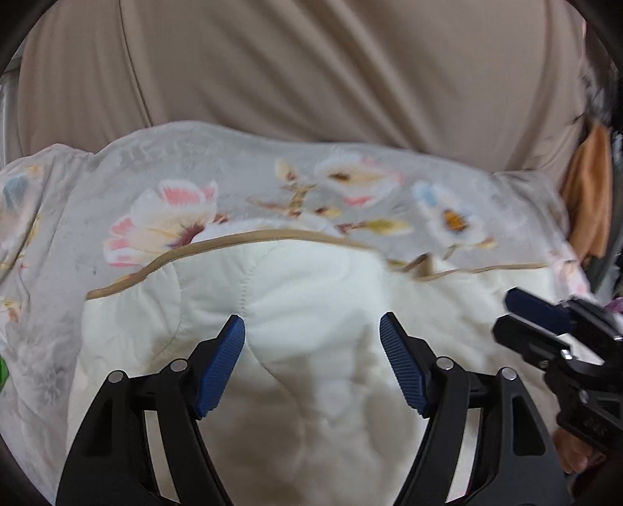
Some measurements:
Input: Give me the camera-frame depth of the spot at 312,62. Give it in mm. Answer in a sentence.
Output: The distance from the camera to the spot at 312,62 is 330 mm.
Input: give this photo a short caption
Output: black grippers reaching toward soft bedding
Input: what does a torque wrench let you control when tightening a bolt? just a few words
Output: how much twisting force is applied
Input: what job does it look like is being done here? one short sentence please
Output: it looks like grippers are being used to handle or fold some bedding.
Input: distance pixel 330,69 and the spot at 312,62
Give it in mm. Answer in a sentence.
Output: A straight line from pixel 330,69 to the spot at 312,62 would be 36 mm long.
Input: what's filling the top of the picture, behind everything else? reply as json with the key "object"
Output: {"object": "plain beige fabric"}
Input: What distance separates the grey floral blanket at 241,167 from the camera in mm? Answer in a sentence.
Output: The z-distance from the camera to the grey floral blanket at 241,167 is 415 mm.
